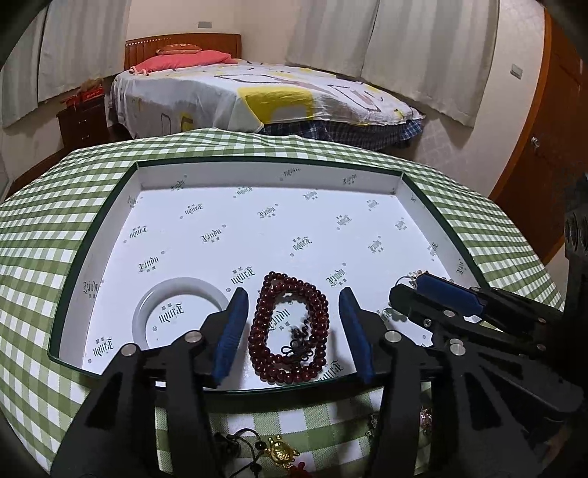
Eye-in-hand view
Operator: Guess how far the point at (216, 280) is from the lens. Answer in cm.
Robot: 15.5
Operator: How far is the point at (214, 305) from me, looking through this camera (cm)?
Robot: 14.0
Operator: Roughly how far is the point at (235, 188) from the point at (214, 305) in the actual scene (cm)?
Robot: 13.8
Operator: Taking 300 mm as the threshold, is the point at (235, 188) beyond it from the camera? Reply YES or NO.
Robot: NO
